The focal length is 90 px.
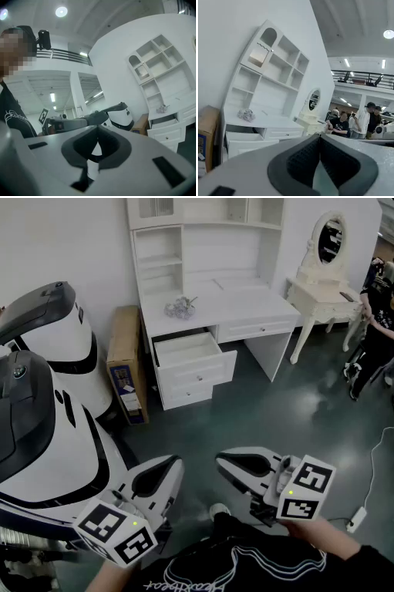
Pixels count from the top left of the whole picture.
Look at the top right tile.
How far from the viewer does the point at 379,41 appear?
285.2 centimetres

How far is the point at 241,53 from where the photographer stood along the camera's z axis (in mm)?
1112

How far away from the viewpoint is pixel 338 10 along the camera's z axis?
2.910 m

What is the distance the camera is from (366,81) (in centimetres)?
399.0

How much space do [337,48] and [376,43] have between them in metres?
2.376

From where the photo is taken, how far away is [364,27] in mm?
2930

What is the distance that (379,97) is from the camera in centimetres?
314.0

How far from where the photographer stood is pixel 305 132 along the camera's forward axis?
5.814 feet

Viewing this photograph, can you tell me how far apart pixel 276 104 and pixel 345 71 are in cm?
512.0

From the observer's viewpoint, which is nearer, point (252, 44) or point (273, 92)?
point (252, 44)

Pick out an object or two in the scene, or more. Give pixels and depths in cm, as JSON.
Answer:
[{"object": "drawer", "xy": [246, 144], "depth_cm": 80.5}]

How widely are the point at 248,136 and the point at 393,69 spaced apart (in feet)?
21.676

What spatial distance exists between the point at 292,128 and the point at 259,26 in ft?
5.014

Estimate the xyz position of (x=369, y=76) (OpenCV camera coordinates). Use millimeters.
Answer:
(3963, -1136, 3849)

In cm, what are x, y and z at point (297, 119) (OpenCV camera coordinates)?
(1.9, 47.7, 200.3)

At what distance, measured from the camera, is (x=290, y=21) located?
140.7cm

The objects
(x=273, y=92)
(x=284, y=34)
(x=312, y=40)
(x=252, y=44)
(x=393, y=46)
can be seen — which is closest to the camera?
(x=252, y=44)

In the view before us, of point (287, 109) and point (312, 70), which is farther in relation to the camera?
point (312, 70)
